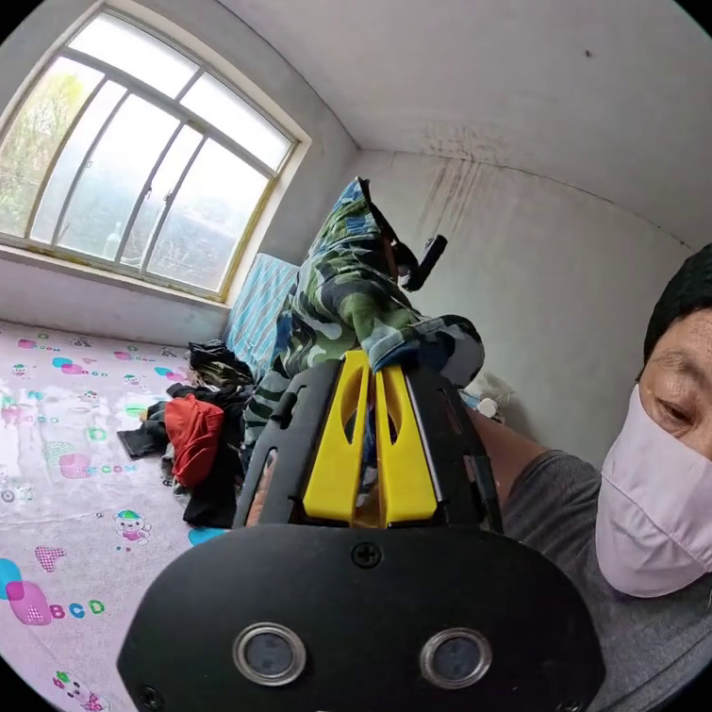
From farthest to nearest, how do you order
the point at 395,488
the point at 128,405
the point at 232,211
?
the point at 232,211 > the point at 128,405 > the point at 395,488

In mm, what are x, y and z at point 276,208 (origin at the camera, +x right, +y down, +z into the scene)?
(-807, -1481, 2371)

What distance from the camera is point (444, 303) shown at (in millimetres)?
2115

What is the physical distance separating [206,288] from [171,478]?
2.098 m

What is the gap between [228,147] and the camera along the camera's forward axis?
180.9 cm

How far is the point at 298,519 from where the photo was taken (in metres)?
0.062

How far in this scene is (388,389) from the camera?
0.342 ft

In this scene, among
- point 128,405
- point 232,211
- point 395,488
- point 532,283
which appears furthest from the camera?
point 232,211

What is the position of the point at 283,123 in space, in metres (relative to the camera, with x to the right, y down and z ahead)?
(-0.735, -2.306, 1.965)

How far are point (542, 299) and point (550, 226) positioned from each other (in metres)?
0.626

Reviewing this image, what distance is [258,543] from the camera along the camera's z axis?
0.048 metres

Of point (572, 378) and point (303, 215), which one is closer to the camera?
point (572, 378)

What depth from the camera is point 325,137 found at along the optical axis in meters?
2.246

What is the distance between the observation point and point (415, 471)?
0.231 feet

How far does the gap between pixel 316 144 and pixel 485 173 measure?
1714 millimetres

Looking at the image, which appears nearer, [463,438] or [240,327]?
[463,438]

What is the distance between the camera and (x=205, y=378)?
6.455 ft

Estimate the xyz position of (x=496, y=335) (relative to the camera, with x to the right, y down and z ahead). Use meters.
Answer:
(1.089, -0.160, 1.879)

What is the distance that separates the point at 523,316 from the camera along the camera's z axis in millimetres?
1768

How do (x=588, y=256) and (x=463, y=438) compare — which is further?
(x=588, y=256)

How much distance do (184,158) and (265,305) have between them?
60.77 inches

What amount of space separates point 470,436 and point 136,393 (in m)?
2.081

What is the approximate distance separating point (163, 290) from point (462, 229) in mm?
2775
